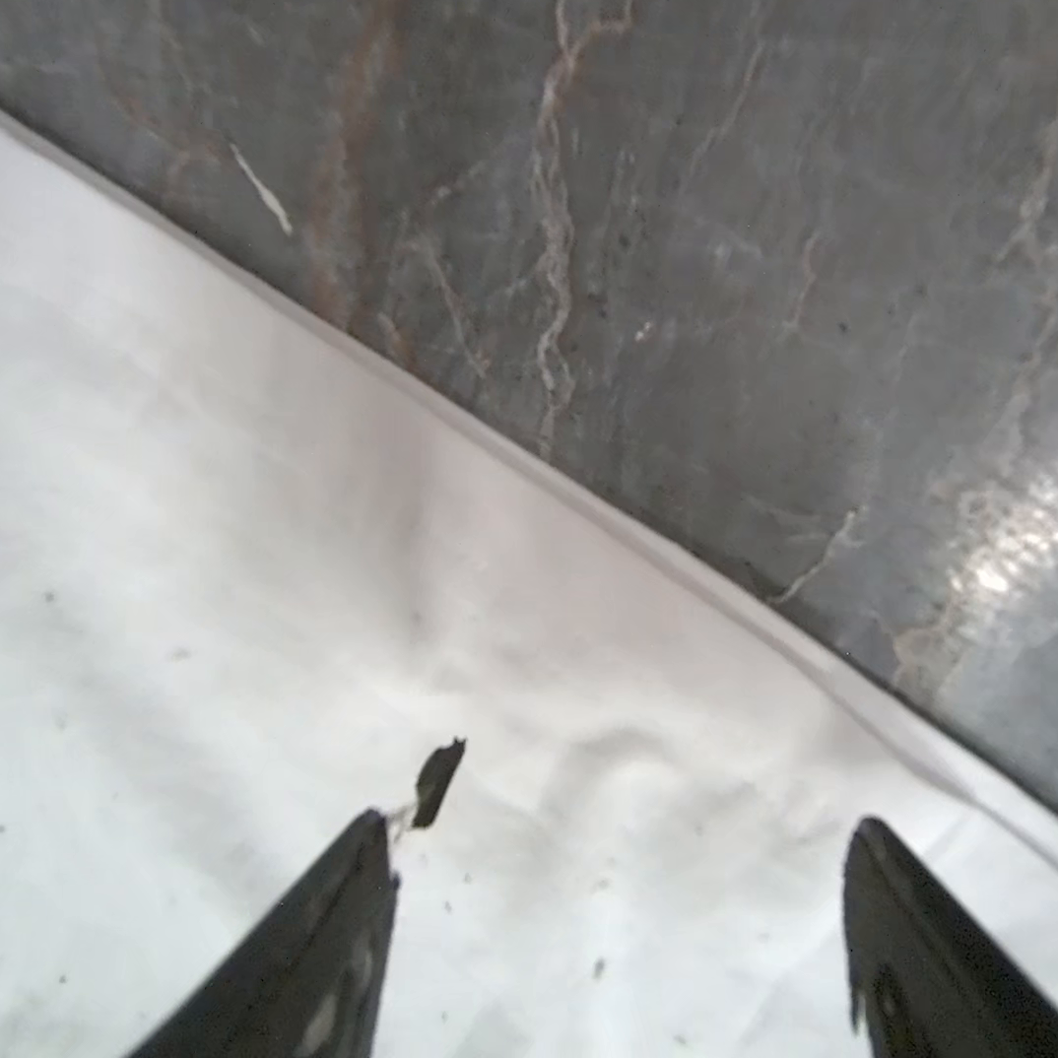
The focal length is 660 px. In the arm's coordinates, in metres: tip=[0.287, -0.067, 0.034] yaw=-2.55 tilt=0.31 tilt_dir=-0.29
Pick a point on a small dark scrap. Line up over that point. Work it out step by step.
Small dark scrap: pixel (438, 783)
Going straight down, the gripper lands at: (644, 729)
Offset right in the image ≈ -0.041 m
Offset up in the image ≈ -0.016 m
Image right, in the arm's axes = (cos(yaw), sin(yaw)) = (cos(-2.55), sin(-2.55)) = (-0.830, -0.558)
Image up, in the arm's axes = (-sin(yaw), cos(yaw)) = (0.558, -0.830)
Move = offset right × image right + offset up × image up = -0.041 × (-0.830, -0.558) + (-0.016) × (0.558, -0.830) = (0.025, 0.036) m
Goal = tip + move = (0.287, -0.067) + (0.025, 0.036) = (0.312, -0.031) m
Length of the move = √(0.025² + 0.036²) = 0.044 m
Lined up already (within 0.02 m)? 0.044 ≥ 0.02, so no
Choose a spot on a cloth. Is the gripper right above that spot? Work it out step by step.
Cloth: pixel (23, 593)
Going straight down, the gripper lands at: (644, 729)
Offset right in the image ≈ -0.129 m
Offset up in the image ≈ 0.016 m
Image right, in the arm's axes = (cos(yaw), sin(yaw)) = (cos(-2.55), sin(-2.55)) = (-0.830, -0.558)
Image up, in the arm's axes = (-sin(yaw), cos(yaw)) = (0.558, -0.830)
Move = offset right × image right + offset up × image up = -0.129 × (-0.830, -0.558) + 0.016 × (0.558, -0.830) = (0.116, 0.059) m
Goal = tip + move = (0.287, -0.067) + (0.116, 0.059) = (0.403, -0.008) m
Length of the move = √(0.116² + 0.059²) = 0.130 m
Lined up (within 0.02 m)? 0.130 ≥ 0.02, so no
